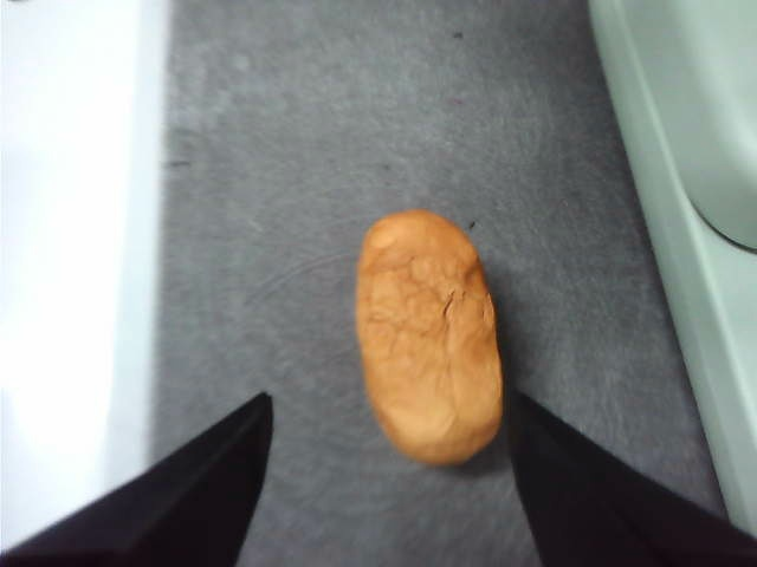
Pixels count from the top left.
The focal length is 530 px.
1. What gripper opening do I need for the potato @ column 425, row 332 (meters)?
0.05 m
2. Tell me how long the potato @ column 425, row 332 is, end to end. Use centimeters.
9 cm
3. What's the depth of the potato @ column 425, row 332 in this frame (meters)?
0.18 m
